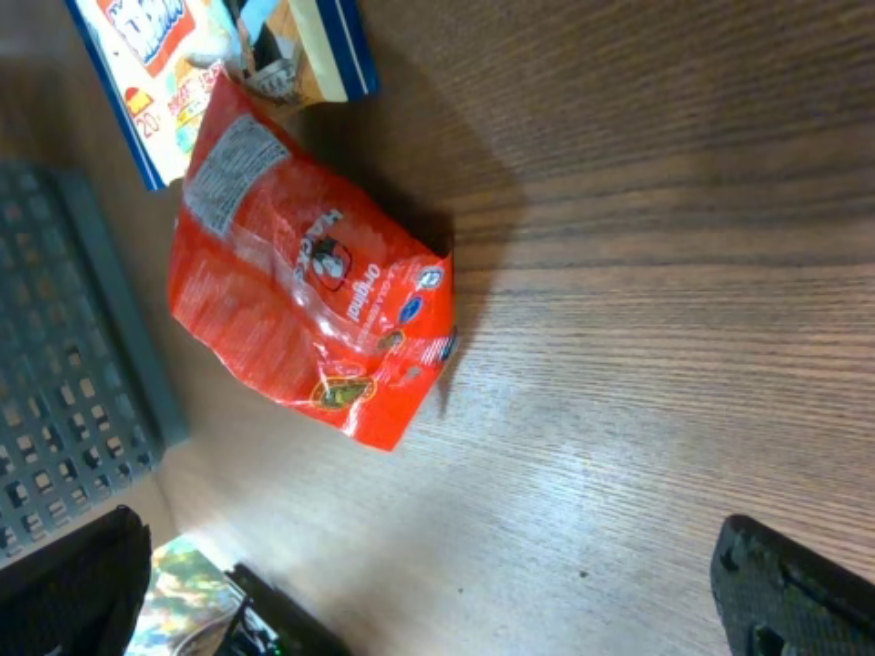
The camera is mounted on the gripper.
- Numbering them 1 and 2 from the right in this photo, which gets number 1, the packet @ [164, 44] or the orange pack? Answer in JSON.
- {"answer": "the orange pack"}
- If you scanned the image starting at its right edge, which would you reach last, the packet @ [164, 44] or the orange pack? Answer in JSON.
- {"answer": "the packet"}
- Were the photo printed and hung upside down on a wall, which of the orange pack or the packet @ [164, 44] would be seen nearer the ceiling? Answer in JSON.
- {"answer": "the orange pack"}
